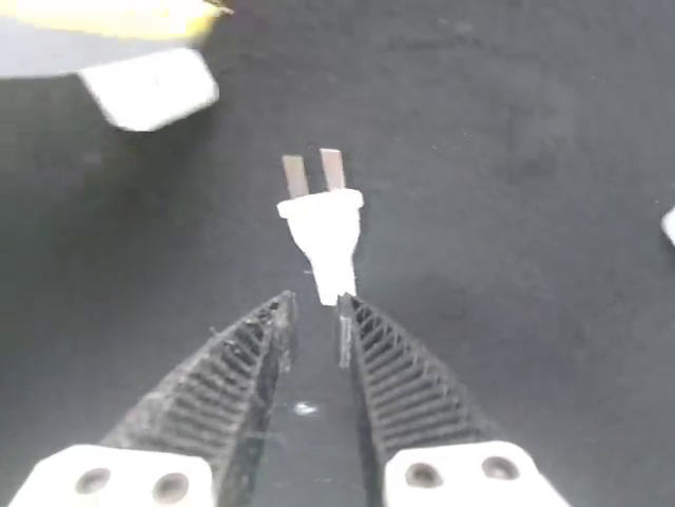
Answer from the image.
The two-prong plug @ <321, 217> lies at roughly sixteen centimetres from the camera.
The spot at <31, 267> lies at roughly sixteen centimetres from the camera.
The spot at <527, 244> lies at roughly seventeen centimetres from the camera.
